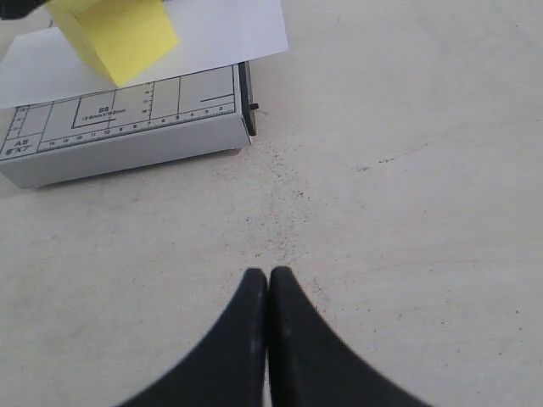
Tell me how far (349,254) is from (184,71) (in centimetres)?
17.8

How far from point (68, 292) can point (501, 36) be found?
1.152 ft

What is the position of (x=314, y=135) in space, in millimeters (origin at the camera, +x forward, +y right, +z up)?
(296, 31, 36)

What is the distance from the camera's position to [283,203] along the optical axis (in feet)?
0.877

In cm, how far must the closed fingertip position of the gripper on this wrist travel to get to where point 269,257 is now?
12.7

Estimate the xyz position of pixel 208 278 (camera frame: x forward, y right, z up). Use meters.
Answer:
(0.246, -0.037, -0.054)

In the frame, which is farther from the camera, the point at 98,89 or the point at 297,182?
the point at 98,89

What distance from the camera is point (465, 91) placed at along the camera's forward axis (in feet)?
0.956

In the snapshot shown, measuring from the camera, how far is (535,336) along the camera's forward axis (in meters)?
0.197

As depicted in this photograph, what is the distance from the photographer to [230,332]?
3.23 inches

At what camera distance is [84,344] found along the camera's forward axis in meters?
0.238

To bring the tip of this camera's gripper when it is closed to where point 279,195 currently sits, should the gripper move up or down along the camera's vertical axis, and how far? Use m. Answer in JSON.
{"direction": "up", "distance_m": 0.026}

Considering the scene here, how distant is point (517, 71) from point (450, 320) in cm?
18.8

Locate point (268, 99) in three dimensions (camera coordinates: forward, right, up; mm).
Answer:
(326, -1, 68)

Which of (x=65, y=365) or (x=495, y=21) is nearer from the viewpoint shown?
(x=65, y=365)

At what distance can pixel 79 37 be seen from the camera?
292 mm

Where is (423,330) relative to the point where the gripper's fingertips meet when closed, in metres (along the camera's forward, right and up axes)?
(0.087, 0.076, -0.039)

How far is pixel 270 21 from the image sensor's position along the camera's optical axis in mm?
325

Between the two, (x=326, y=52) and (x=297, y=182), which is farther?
(x=326, y=52)

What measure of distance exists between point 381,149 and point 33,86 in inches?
10.76

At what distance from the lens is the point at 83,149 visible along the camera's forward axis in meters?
0.283

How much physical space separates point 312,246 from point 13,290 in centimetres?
19.2

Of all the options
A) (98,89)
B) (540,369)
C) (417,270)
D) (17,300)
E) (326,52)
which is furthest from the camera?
(326,52)

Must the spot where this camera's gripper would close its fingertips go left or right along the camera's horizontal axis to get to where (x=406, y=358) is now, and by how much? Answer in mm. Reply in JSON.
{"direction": "right", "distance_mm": 66}

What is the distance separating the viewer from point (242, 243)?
255 mm

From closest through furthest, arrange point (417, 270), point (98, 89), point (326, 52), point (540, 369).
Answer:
point (540, 369) < point (417, 270) < point (98, 89) < point (326, 52)

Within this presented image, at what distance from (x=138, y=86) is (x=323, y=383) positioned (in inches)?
11.15
